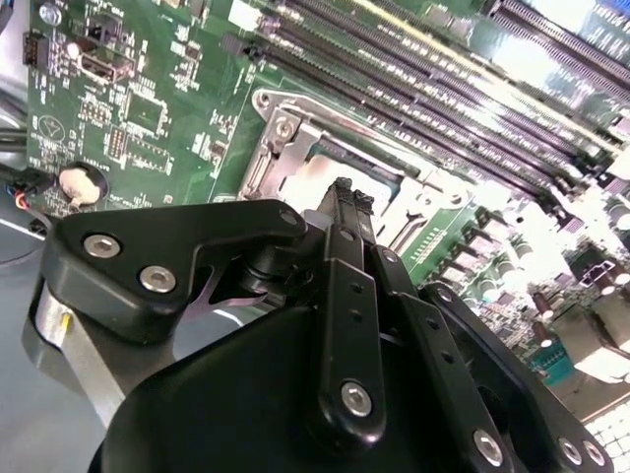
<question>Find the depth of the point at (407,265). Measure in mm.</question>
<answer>199</answer>
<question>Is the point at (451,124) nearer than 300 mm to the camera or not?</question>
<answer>Yes</answer>
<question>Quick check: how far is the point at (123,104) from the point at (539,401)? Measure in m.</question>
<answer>0.182</answer>
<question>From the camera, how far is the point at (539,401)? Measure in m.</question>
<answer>0.088</answer>
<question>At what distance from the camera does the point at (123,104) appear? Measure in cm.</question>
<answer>16.8</answer>
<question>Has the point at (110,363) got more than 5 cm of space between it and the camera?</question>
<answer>Yes</answer>
